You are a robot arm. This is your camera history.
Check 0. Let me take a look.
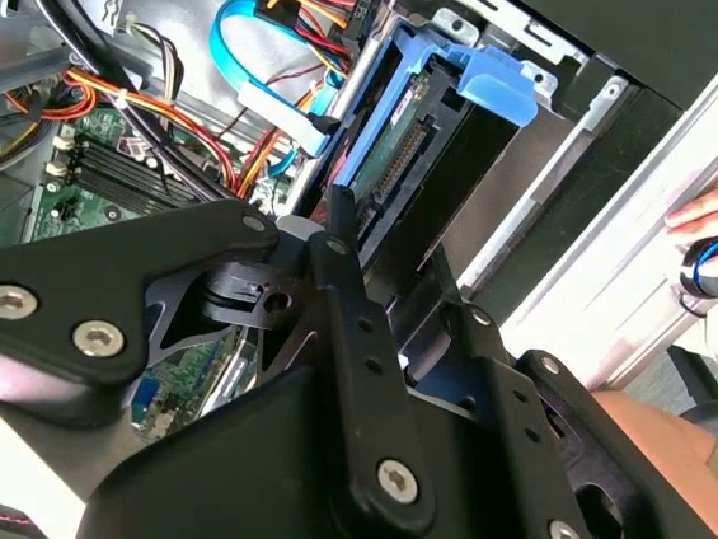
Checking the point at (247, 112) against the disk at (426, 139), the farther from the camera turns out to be the point at (247, 112).
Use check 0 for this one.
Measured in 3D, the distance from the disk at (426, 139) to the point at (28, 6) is 222 millimetres.
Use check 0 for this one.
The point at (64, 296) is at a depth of 69 millimetres.
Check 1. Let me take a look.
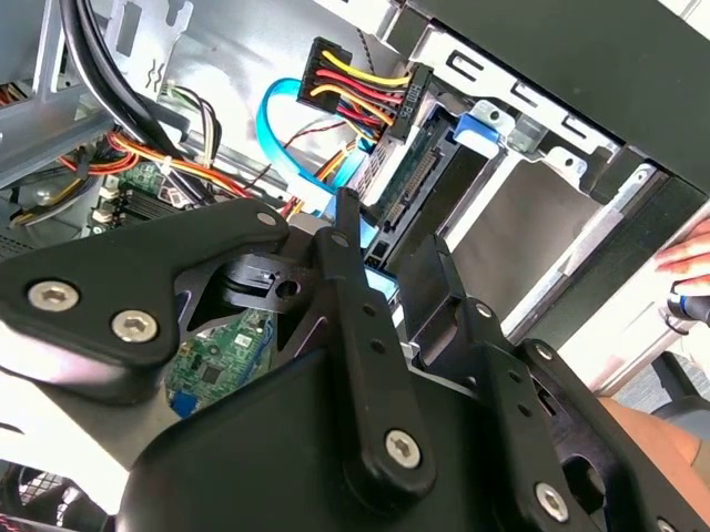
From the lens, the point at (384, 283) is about 194 millimetres away.
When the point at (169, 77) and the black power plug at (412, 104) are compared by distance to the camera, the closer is the black power plug at (412, 104).
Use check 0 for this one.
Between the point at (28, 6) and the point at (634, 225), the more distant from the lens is the point at (634, 225).
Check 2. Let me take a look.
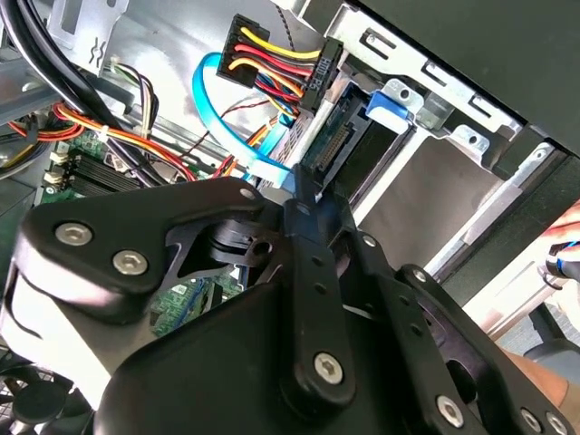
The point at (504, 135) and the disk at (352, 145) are 58 millimetres apart.
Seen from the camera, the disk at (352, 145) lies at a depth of 153 millimetres.
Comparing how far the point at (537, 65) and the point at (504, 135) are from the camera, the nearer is the point at (537, 65).
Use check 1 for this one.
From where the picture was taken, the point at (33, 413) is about 63 millimetres away.
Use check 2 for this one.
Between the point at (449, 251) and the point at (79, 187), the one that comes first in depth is the point at (449, 251).
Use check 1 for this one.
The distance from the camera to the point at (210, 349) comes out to 399 millimetres.
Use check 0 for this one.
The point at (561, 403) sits 109 millimetres from the camera.
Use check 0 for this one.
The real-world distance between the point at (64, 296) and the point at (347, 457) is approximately 45 millimetres.
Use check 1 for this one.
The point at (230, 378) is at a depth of 417 millimetres.
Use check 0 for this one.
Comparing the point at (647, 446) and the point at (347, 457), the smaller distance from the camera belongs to the point at (347, 457).
